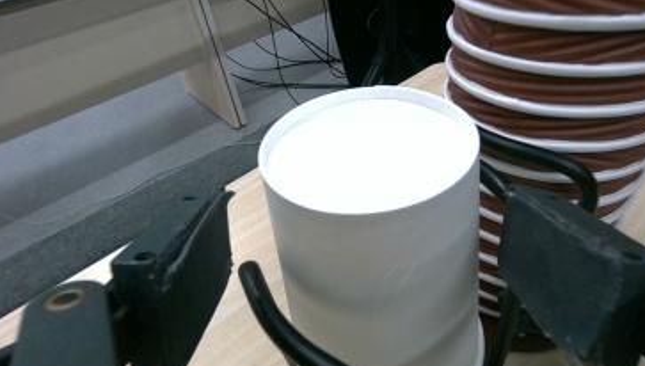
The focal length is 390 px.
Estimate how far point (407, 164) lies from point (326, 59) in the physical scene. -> 1851 mm.
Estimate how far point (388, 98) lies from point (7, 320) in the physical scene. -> 313 mm.
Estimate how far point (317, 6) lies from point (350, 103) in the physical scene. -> 1621 mm.
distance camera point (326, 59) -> 1840 mm.
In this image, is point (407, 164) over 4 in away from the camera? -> No.
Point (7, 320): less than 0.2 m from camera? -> No.
